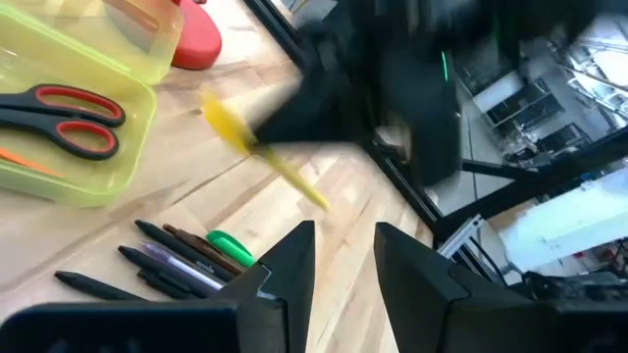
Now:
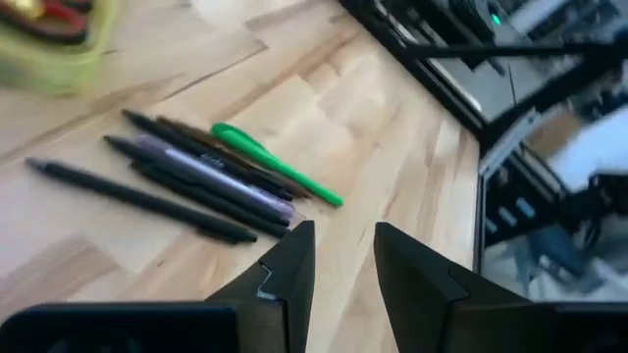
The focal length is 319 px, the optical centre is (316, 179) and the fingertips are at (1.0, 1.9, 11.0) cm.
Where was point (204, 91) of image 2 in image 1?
[204, 196]
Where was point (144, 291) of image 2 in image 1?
out of view
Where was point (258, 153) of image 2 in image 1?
[244, 257]
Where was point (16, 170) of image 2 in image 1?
[42, 282]
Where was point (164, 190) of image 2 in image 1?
[164, 297]
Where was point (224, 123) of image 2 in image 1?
[218, 229]
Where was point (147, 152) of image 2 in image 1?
[153, 261]
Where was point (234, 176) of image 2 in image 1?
[221, 281]
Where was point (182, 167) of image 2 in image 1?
[180, 275]
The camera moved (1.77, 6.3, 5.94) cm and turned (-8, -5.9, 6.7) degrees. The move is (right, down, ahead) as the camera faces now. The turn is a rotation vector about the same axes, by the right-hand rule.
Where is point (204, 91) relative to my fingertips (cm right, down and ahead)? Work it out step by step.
Match in image 1: (204, 196)
Lens distortion: small
Corrected for the turn = (204, 196) rotated by (8, 5.9, -6.7) degrees = (240, 162)
Parallax in y = 162 − 91 = 71 px
Pixels from centre = 162 − 179 = -17 px
Depth = (focal length × move down − pixels from centre × move ahead) / parallax = (319 × 6.3 − (-17) × 5.94) / 71 = (2009.7 − (-100.98)) / 71 = 2110.68 / 71 = 29.7 cm
Right of the camera = (x − centre x) × depth / focal length = (204 − 316) × 29.7 / 319 = -10.4 cm
Down from the camera = (y − centre y) × depth / focal length = (91 − 179) × 29.7 / 319 = -8.2 cm
Offset = (right, down, depth) − fingertips = (-10.4, -8.2, 29.7) − (1.0, 1.9, 11.0) = (-11.4, -10.1, 18.7) cm
Between the fingers? no
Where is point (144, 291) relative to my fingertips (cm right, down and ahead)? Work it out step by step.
Match in image 1: out of view, so can't triangulate
Estimated depth ≈ 18.5 cm
Right of the camera ≈ -10.1 cm
Down from the camera ≈ 6.6 cm
Offset = (right, down, depth) − fingertips = (-10.1, 6.6, 18.5) − (1.0, 1.9, 11.0) = (-11.1, 4.7, 7.5) cm
Between the fingers? no
